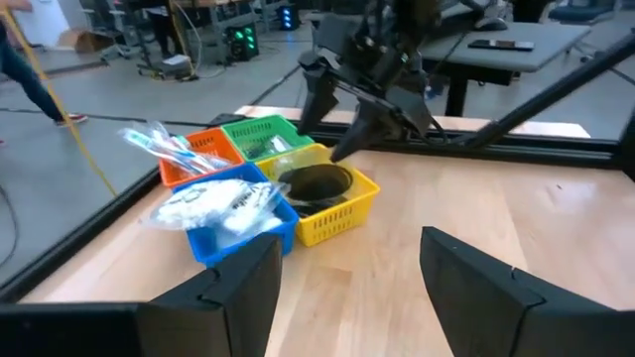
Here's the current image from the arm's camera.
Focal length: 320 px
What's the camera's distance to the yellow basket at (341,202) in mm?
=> About 397 mm
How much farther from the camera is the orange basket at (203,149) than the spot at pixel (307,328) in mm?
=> About 257 mm
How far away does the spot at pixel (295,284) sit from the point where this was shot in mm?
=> About 352 mm
